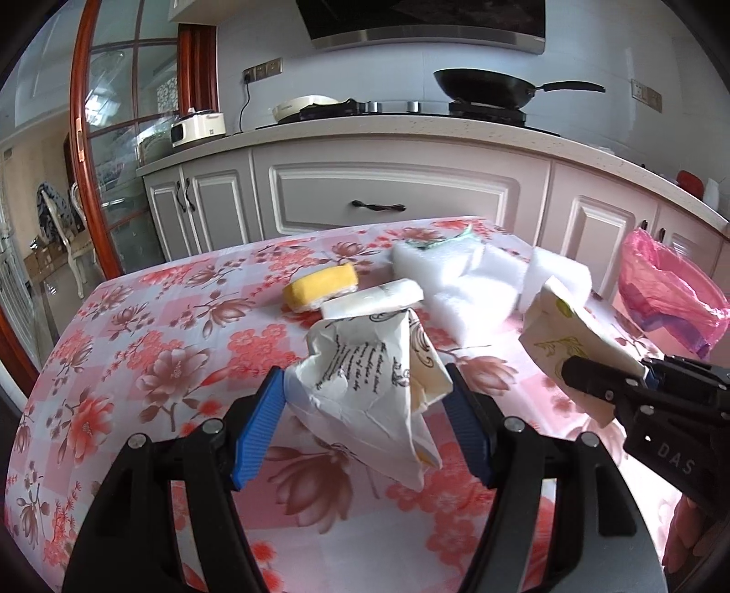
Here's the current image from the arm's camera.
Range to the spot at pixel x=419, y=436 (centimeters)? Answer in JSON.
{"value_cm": 9.1}
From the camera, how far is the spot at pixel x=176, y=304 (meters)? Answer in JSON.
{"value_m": 0.299}
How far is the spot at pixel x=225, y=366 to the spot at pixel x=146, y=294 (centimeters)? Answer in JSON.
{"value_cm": 23.4}
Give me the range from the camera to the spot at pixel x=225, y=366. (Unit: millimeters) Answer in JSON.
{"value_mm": 219}
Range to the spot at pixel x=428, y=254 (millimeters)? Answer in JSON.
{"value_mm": 265}
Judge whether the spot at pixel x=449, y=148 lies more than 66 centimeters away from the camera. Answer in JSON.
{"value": false}
